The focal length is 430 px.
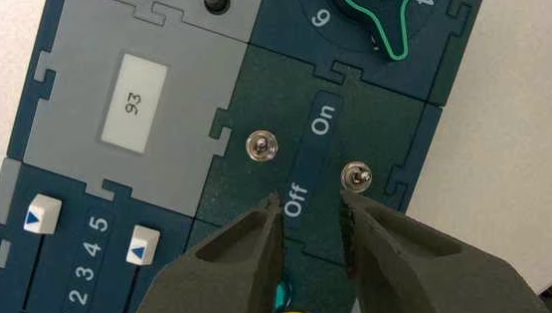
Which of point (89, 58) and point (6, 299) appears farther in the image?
point (6, 299)

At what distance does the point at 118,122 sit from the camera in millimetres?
234

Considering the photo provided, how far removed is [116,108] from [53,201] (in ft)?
0.20

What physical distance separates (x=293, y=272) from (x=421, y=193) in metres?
0.13

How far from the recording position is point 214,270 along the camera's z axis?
0.283ft

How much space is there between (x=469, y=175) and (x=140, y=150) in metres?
0.24

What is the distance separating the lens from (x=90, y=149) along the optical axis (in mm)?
237

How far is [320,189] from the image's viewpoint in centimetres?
23.7

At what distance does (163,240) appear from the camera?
244 mm

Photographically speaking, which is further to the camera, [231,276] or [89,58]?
[89,58]

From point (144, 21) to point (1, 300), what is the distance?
7.03 inches

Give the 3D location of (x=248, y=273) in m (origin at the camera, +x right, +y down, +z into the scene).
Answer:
(-0.005, 0.023, 0.085)

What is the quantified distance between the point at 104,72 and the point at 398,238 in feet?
0.61

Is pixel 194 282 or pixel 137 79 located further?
pixel 137 79

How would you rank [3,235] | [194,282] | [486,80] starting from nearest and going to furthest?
[194,282]
[3,235]
[486,80]

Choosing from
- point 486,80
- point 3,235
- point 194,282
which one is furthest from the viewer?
point 486,80

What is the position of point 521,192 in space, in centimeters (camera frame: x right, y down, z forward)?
(18.6, 2.7, 32.3)

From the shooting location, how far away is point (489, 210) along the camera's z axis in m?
0.33

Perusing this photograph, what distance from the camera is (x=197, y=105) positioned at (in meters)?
0.23

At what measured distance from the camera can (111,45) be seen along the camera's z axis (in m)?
0.23

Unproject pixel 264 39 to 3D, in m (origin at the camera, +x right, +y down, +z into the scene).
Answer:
(-0.006, -0.062, 0.225)

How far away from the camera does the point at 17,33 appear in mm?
314

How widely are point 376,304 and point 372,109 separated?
0.13 metres
